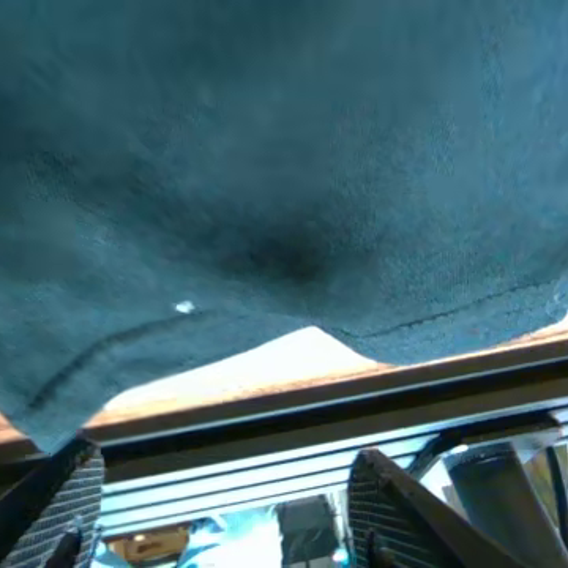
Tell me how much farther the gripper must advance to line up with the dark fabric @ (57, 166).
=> 10 millimetres
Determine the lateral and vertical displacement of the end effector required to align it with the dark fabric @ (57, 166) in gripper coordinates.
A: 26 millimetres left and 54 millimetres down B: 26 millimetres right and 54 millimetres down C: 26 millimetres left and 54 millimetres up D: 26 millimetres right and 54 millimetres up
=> C
